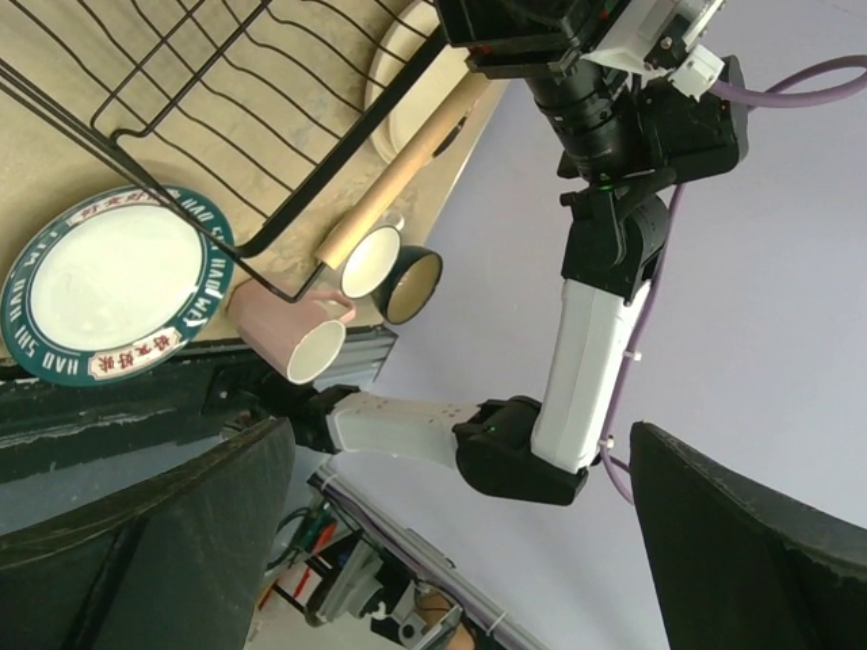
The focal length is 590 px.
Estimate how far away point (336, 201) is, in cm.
69.9
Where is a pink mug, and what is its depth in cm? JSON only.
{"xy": [290, 331], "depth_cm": 59.9}
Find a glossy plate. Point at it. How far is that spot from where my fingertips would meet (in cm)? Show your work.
Where the fingertips would meet: pixel (457, 424), depth ≈ 14.8 cm
Glossy plate: pixel (114, 291), depth ≈ 50.5 cm
Forward = object depth - fingertip depth = 50.5 - 14.8 = 35.7 cm
Right of the fingertips ≈ -31.7 cm
Down from the fingertips ≈ -5.6 cm
Distance = √(forward² + right² + down²) = √(35.7² + (-31.7)² + (-5.6)²) = 48.1 cm
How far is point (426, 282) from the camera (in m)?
0.878
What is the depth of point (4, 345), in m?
0.456
